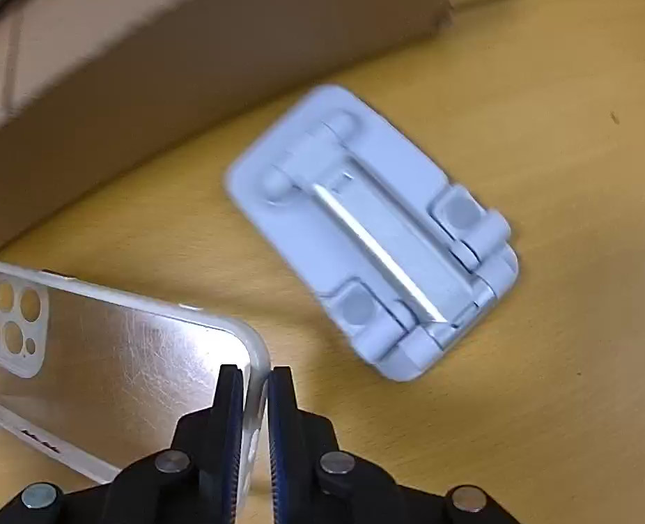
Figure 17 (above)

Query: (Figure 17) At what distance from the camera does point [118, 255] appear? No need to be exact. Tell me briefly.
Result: Somewhere near 185 mm.
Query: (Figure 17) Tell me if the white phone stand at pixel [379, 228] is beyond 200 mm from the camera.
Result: No
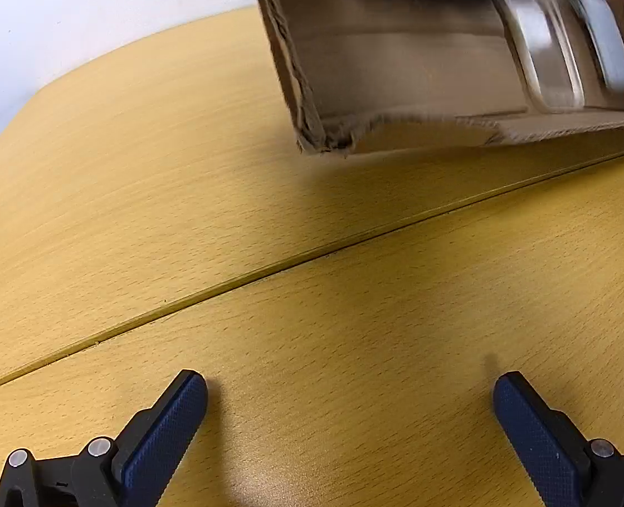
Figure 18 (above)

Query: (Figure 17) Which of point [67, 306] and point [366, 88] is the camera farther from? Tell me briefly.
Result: point [366, 88]
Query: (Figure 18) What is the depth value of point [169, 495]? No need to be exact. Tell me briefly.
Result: I'd estimate 86 mm.
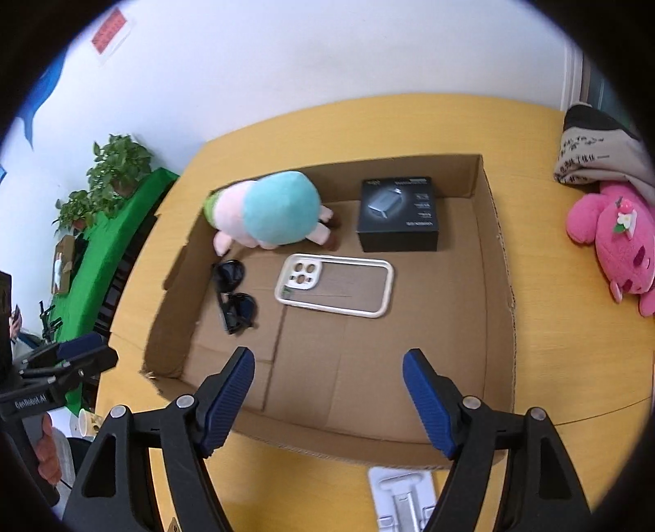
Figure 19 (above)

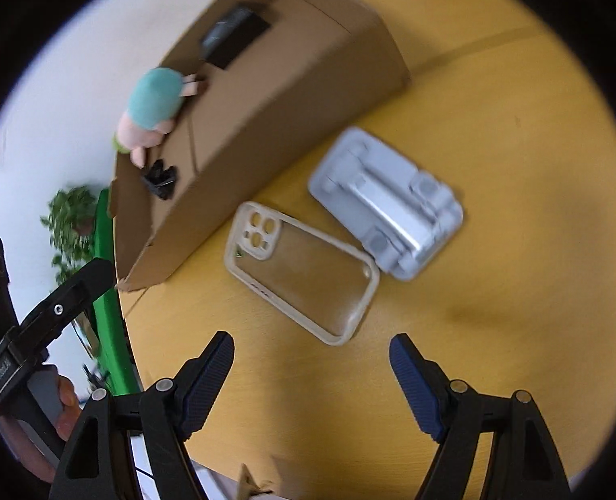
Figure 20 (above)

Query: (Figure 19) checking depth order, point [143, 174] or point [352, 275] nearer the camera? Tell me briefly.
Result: point [352, 275]
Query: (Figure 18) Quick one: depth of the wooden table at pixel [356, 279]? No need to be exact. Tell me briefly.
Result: 134 mm or so.
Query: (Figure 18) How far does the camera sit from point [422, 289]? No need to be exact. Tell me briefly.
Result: Estimated at 128 mm.
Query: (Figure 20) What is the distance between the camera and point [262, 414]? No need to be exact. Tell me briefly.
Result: Roughly 231 mm from the viewpoint.
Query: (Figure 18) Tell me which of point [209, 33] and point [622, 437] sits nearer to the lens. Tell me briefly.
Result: Point [622, 437] sits closer.
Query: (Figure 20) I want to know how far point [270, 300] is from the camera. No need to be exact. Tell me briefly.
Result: Roughly 213 mm.
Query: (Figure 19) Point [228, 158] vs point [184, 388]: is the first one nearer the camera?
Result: No
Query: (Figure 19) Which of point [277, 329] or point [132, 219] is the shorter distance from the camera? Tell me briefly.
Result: Looks like point [277, 329].
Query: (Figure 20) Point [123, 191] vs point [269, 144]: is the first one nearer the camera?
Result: No
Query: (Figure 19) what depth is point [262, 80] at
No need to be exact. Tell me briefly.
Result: About 569 mm.
